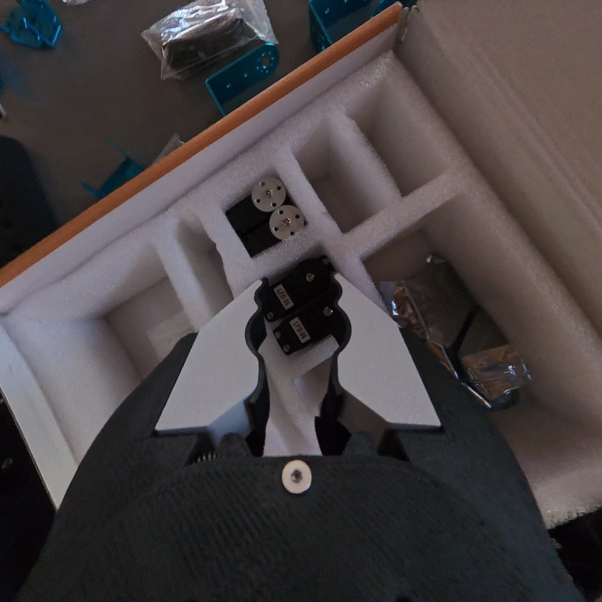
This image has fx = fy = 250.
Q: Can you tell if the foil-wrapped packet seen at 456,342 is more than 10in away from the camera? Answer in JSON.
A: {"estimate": false}
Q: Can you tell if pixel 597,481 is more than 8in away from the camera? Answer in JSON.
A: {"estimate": false}
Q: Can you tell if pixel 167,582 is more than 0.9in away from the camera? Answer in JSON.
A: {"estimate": true}
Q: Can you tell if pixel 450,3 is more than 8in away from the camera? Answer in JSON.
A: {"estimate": false}
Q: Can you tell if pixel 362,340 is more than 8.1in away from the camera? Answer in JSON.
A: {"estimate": false}
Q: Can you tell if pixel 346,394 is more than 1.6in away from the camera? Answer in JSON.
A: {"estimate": true}
